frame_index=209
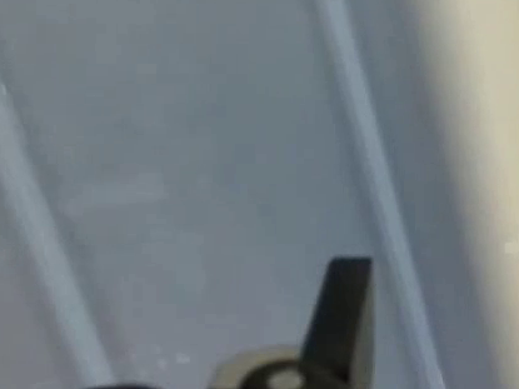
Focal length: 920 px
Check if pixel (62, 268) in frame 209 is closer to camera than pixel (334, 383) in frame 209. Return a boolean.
false
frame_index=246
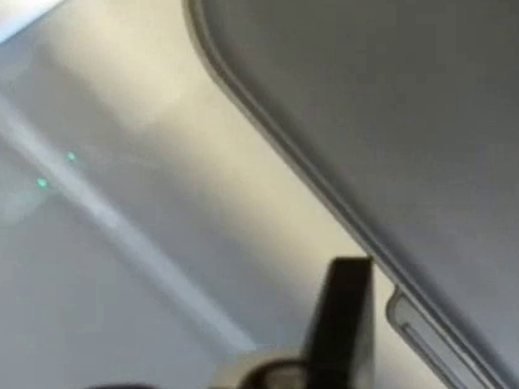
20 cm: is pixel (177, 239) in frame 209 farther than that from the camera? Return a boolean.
true
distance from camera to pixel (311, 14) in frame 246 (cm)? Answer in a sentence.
The depth of pixel (311, 14) in frame 246 is 20.8 cm.
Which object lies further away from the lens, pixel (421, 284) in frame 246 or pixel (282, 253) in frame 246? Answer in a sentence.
When pixel (421, 284) in frame 246 and pixel (282, 253) in frame 246 are compared by camera distance, the farther is pixel (282, 253) in frame 246.
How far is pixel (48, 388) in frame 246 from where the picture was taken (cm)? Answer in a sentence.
The estimated depth of pixel (48, 388) in frame 246 from the camera is 29.4 cm.
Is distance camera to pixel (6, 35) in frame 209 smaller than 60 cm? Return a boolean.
true
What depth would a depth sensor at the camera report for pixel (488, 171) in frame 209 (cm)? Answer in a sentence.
Seen from the camera, pixel (488, 171) in frame 209 lies at a depth of 31.6 cm.
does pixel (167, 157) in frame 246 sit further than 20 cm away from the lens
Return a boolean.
true
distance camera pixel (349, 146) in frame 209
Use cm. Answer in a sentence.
In camera coordinates, pixel (349, 146) in frame 209 has a depth of 30.0 cm.
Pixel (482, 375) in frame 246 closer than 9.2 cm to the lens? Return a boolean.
false
